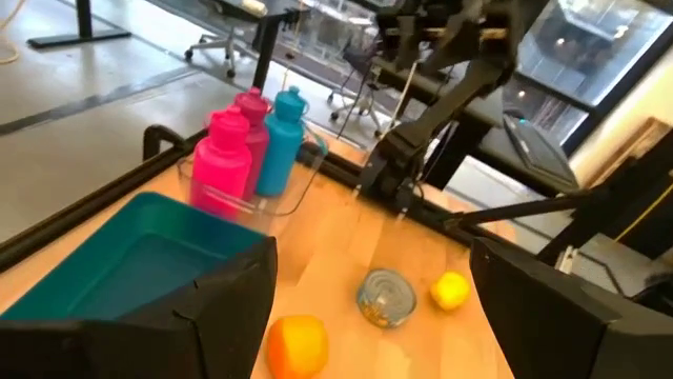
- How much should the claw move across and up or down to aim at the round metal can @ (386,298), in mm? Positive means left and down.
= (-60, +273)
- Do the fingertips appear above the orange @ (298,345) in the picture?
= yes
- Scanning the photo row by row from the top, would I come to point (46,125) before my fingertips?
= yes
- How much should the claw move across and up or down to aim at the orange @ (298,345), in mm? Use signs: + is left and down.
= (+59, +244)
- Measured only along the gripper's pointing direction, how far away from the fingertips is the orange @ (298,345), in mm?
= 212
